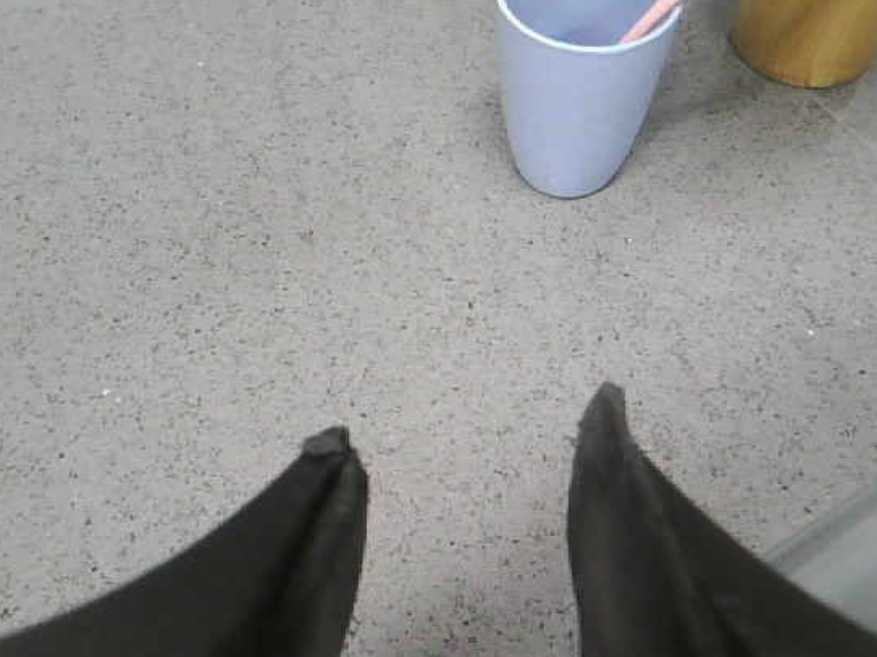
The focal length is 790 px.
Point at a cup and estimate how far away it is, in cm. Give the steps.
Position in the image: (582, 91)
Endpoints: (499, 76), (659, 76)
Span in pixels = 659 - 499 = 160 px
True span ~ 6.9 cm
Depth = focal length * true span / span in pixels = 790 * 6.9 / 160 = 34.1 cm
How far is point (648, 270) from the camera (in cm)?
38.2
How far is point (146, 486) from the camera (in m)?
0.326
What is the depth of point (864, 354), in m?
0.356
